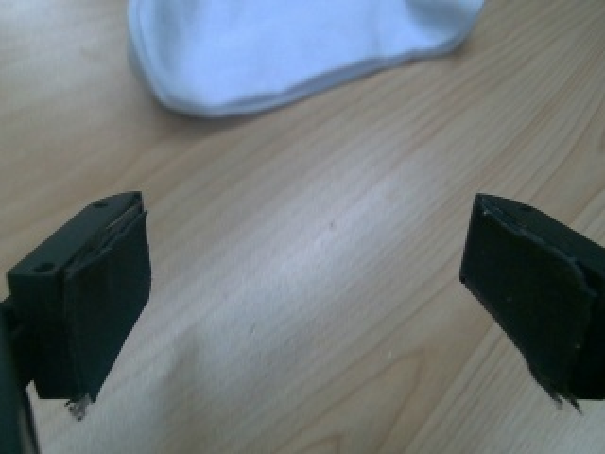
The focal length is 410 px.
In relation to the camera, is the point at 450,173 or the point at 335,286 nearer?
the point at 335,286

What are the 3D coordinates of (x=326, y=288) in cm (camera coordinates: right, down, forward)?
(0.8, 2.2, 14.8)

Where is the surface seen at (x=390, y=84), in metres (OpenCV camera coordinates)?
(0.043, -0.070, 0.204)

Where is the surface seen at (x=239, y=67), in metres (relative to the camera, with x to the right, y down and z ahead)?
(-0.031, -0.077, 0.196)

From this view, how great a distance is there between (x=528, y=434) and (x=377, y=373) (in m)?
0.050

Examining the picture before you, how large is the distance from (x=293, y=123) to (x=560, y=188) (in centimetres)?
12.0

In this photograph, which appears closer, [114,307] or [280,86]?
[114,307]

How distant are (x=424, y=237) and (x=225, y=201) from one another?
7.9cm

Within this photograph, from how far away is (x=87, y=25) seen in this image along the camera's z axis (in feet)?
0.666

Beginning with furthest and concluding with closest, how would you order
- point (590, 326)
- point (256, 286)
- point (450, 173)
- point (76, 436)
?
1. point (450, 173)
2. point (256, 286)
3. point (76, 436)
4. point (590, 326)

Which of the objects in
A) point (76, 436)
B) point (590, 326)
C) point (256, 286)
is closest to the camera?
point (590, 326)

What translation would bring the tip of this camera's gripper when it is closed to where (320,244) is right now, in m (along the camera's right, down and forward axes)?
(0.003, 0.005, 0.045)

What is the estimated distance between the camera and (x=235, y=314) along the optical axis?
139 millimetres

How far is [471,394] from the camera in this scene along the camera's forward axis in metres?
0.136

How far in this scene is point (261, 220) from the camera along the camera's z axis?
0.158 meters

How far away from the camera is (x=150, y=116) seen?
17.7 centimetres

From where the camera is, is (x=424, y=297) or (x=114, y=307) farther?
(x=424, y=297)

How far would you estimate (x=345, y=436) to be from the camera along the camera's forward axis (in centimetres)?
12.6

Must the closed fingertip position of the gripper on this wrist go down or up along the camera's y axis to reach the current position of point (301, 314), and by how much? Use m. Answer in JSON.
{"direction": "down", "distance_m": 0.028}

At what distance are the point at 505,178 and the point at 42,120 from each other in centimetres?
20.2

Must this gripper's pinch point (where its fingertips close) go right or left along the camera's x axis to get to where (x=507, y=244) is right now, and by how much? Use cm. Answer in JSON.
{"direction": "right", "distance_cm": 4.0}

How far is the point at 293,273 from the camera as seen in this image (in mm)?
150

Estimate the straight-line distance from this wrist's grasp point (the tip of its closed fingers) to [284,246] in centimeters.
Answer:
4.4

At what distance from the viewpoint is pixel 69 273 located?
0.219 feet

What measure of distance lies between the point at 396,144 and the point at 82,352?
153mm

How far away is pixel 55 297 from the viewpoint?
0.065 m

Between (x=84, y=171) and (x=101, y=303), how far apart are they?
4.08 inches
